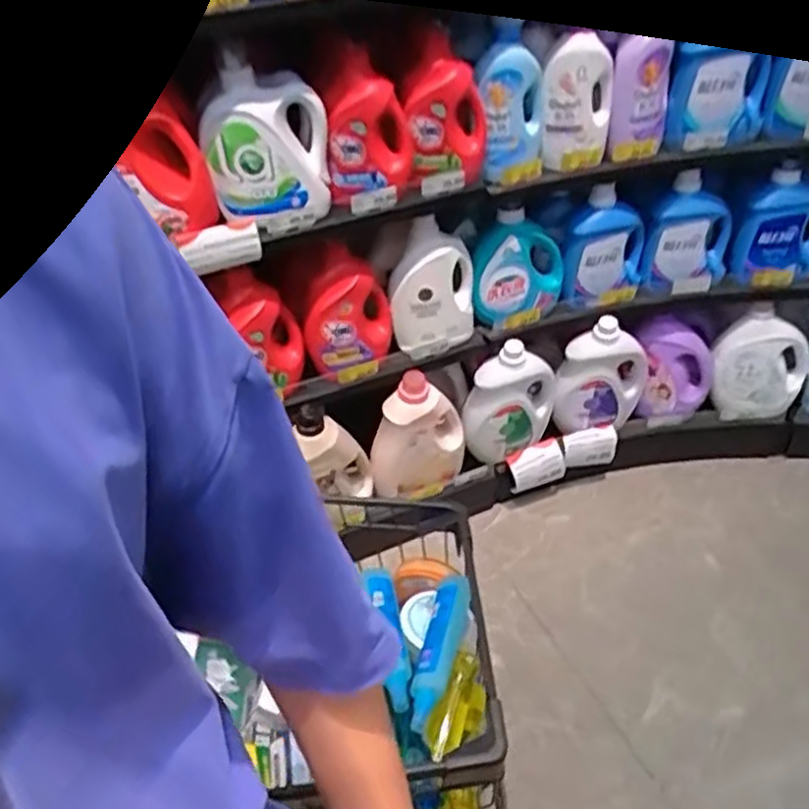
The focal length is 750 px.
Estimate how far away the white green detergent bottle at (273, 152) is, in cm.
130.7
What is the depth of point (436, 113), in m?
1.343
